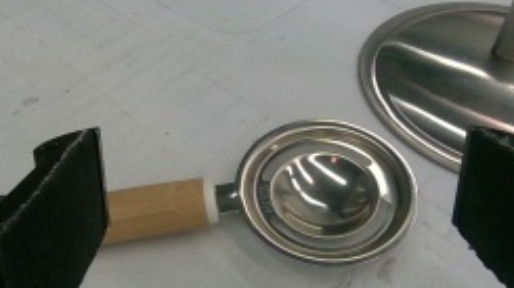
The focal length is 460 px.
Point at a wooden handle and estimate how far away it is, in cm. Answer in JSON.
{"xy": [162, 209], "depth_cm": 17.6}
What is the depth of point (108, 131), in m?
0.23
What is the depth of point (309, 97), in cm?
23.7
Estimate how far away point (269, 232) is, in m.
0.18
